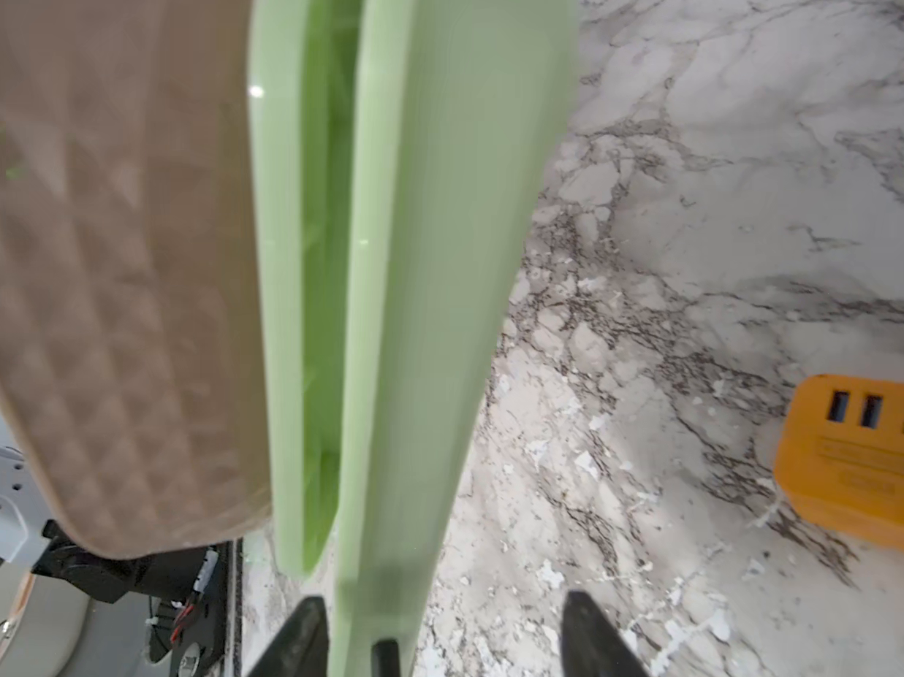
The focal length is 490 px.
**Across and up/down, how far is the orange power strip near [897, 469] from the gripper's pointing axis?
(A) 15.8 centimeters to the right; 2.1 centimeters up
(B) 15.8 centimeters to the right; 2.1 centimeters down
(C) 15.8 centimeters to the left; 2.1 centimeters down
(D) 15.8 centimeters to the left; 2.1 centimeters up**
B

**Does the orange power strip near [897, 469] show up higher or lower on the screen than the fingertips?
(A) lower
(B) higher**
B

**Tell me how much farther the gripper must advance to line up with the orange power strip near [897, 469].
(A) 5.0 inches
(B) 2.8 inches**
B

